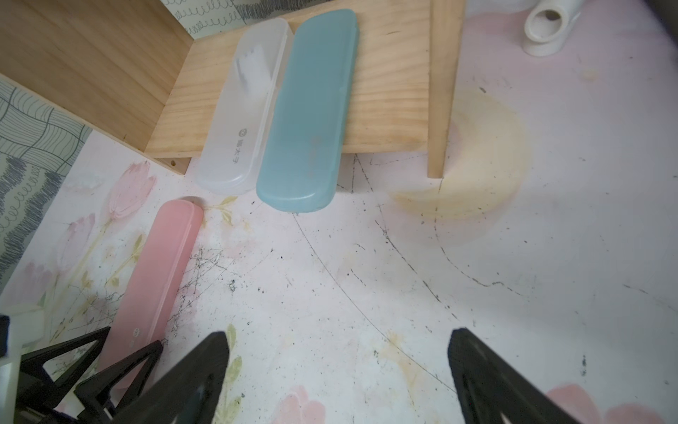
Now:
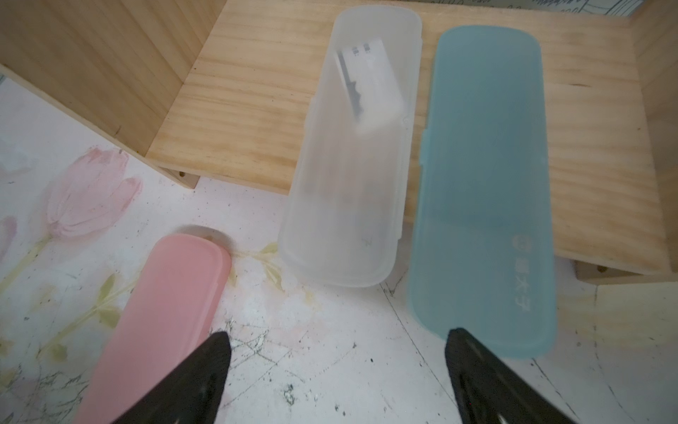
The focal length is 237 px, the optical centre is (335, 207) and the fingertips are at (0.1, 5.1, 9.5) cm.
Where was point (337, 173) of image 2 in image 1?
[229, 129]
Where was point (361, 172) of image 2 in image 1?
[241, 125]
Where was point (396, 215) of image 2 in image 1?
[256, 145]
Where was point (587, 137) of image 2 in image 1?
[391, 66]
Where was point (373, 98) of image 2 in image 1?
[254, 80]
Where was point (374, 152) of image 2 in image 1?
[250, 112]
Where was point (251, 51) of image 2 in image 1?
[201, 74]
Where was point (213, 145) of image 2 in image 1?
[177, 136]
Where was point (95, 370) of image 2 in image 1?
[127, 289]
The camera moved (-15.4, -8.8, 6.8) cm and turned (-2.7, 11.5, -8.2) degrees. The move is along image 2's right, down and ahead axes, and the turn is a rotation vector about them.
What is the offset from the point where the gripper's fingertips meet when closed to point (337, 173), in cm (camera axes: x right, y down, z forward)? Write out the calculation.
Same point in image 1: (229, 129)
Lens distortion: small
With the camera's turn undone = (229, 129) rotated by (2.7, -11.5, 8.2) degrees = (178, 86)
Shift in x = 178 - 337 = -159 px
Pixels from centre = 178 - 335 = -157 px
Depth = (focal length · move right - pixels from centre · move ahead) / shift = (237 · (-15.4) - (-157) · 6.8) / (-159) = (-3649.8 - (-1067.6)) / (-159) = -2582.2 / (-159) = 16.2 cm
Right of the camera = (x - centre x) · depth / focal length = (337 - 335) · 16.2 / 237 = 0.1 cm
Down from the camera = (y - centre y) · depth / focal length = (173 - 207) · 16.2 / 237 = -2.3 cm
From the fingertips = (right, down, depth) - fingertips = (0.1, -2.3, 16.2) - (0.1, 5.1, 9.5) = (0.0, -7.4, 6.7) cm
Between the fingers? no
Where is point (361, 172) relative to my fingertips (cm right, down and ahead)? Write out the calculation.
Same point in image 1: (241, 125)
Lens distortion: small
With the camera's turn undone = (241, 125) rotated by (2.7, -11.5, 8.2) degrees = (194, 85)
Shift in x = 194 - 361 = -167 px
Pixels from centre = 194 - 335 = -141 px
Depth = (focal length · move right - pixels from centre · move ahead) / shift = (237 · (-15.4) - (-141) · 6.8) / (-167) = (-3649.8 - (-958.8)) / (-167) = -2691 / (-167) = 16.1 cm
Right of the camera ≈ 1.8 cm
Down from the camera ≈ -2.2 cm
From the fingertips = (right, down, depth) - fingertips = (1.8, -2.2, 16.1) - (0.1, 5.1, 9.5) = (1.7, -7.3, 6.6) cm
Between the fingers? no
